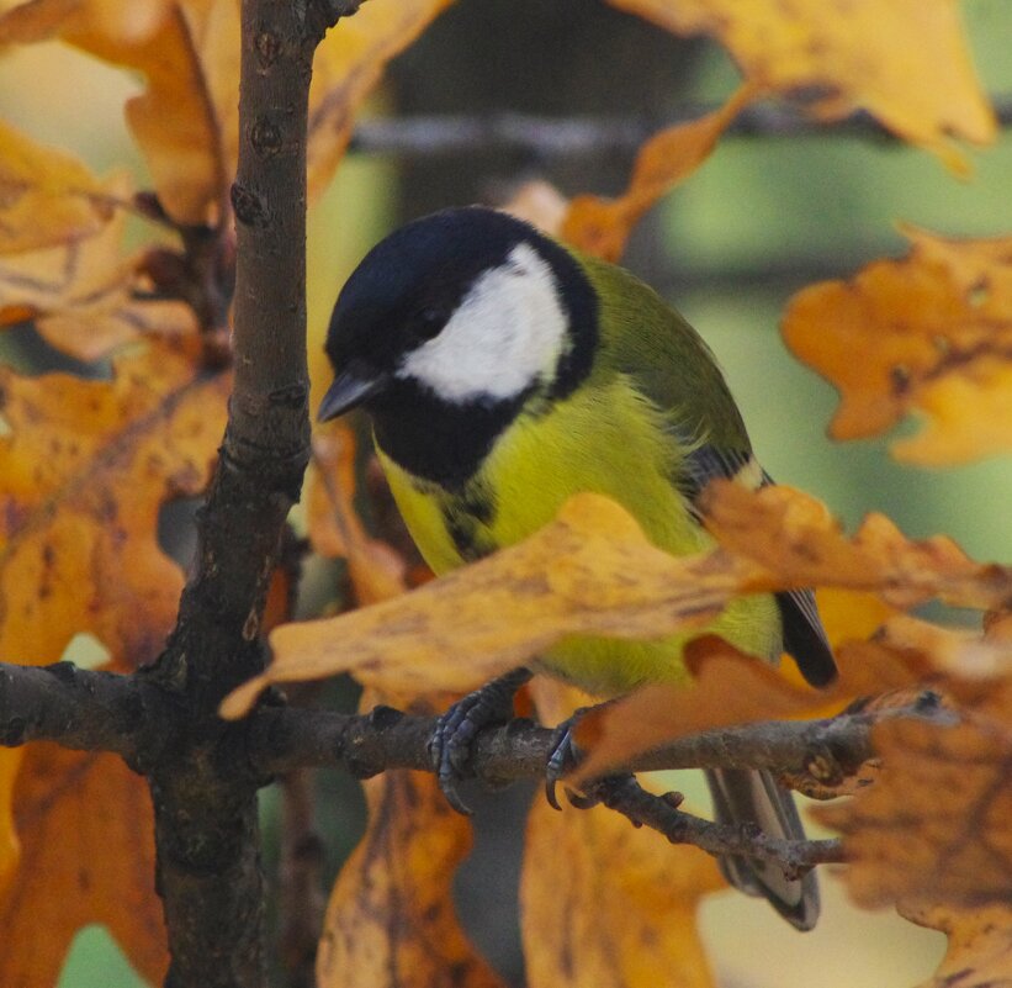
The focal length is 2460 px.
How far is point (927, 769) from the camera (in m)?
0.18
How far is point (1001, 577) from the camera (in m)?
0.18
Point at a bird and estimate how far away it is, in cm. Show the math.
Location: (550, 428)
Opposite edges: (412, 226), (816, 917)
Apparent size = sqrt((816 - 412)**2 + (917 - 226)**2) = 800 px
True size ~ 9.8 cm
Distance from the camera = focal length * true size / apparent size = 2460 * 9.8 / 800 = 30.1 cm
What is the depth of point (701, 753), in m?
0.21
